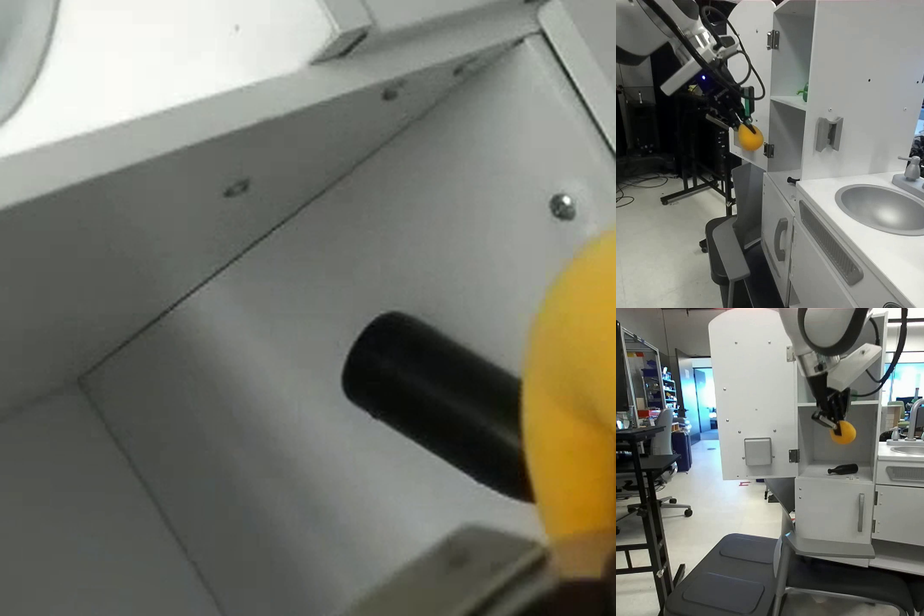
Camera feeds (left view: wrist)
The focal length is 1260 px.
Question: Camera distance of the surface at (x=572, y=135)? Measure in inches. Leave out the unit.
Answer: 13.7

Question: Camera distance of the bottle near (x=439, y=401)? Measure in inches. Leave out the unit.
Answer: 15.1

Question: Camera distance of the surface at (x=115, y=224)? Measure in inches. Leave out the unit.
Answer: 11.6

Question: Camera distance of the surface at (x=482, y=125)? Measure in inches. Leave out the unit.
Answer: 14.5

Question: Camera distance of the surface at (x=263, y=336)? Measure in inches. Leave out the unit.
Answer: 18.0

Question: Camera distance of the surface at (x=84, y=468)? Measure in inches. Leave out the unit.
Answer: 20.5

